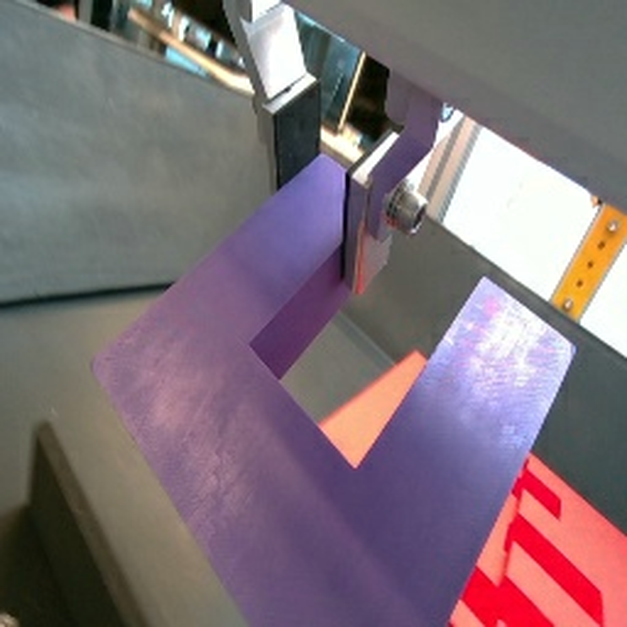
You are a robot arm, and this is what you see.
(1) Is point x=390, y=255 farther from the camera than point x=476, y=57?
Solution: Yes
(2) Is point x=493, y=297 farther from the camera than point x=28, y=586?
Solution: No
(3) Is point x=579, y=295 farther from the camera than point x=388, y=224?
Solution: Yes
(4) Give the depth of point x=437, y=420 relative to the camera.
Solution: In this image, the depth of point x=437, y=420 is roughly 9.9 centimetres.
